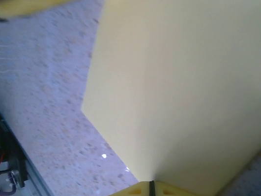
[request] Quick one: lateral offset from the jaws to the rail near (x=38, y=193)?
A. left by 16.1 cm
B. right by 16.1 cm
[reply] A. left by 16.1 cm
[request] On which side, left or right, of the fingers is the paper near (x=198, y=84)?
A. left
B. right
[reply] B. right
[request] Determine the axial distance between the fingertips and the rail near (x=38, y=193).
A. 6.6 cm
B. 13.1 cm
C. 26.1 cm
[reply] B. 13.1 cm
